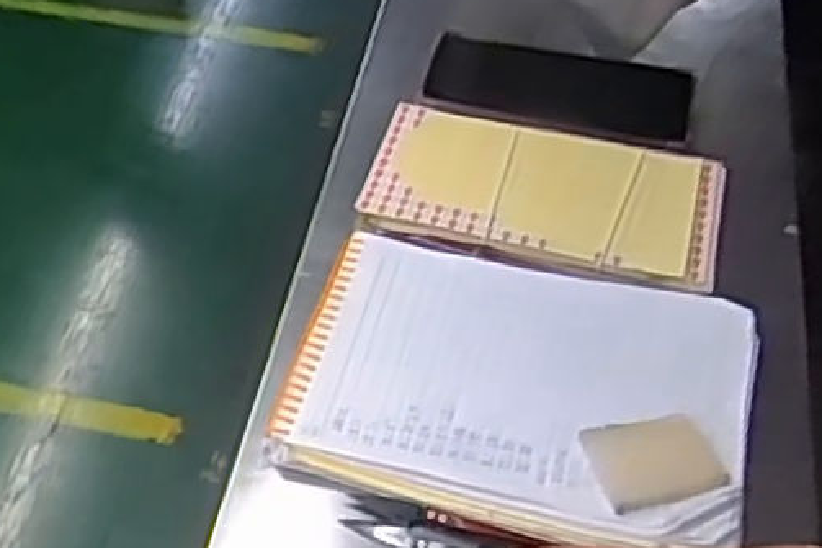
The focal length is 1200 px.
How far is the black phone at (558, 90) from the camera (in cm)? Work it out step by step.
Edges: (428, 69), (690, 111)
True span across the view: about 16.6 cm
Span in pixels = sqrt((690 - 428)^2 + (111 - 69)^2) = 265 px
Depth = focal length * true span / span in pixels = 1200 * 16.6 / 265 = 75.2 cm
